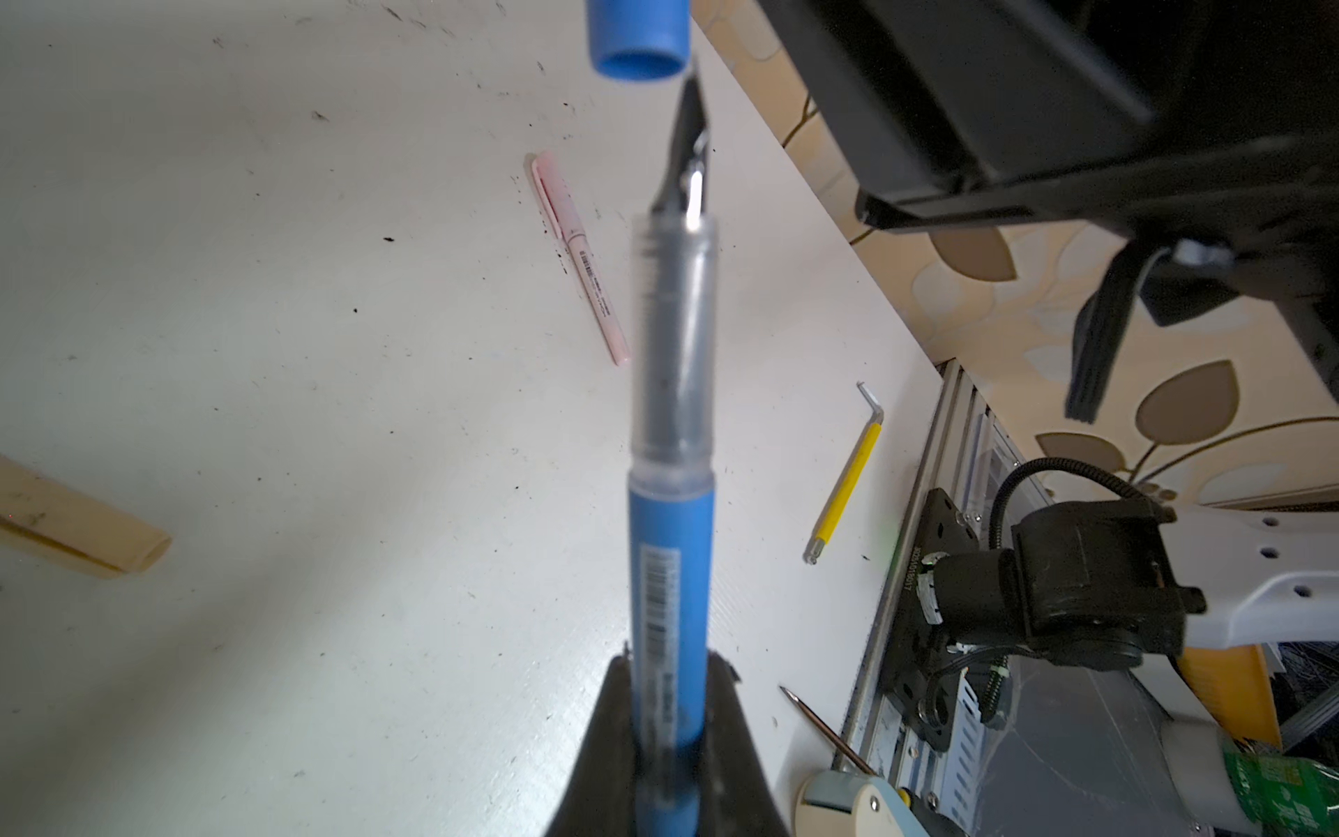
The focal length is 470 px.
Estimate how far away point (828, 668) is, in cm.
30.3
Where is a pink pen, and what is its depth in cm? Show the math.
Pixel: (555, 199)
Opposite edges: (539, 154), (620, 365)
Span in the image = sqrt((620 - 539)^2 + (365 - 154)^2) = 226 px
Physical span: about 14.0 cm
Distance from the camera = focal length * physical span / span in the image = 470 * 14.0 / 226 = 29.1 cm
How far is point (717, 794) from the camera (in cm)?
6.3
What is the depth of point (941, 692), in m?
0.333
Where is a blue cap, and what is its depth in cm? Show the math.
Pixel: (639, 30)
Opposite edges: (588, 40), (690, 40)
Span in the image = 690 - 588 = 102 px
Physical span: about 1.2 cm
Distance from the camera = focal length * physical span / span in the image = 470 * 1.2 / 102 = 5.5 cm
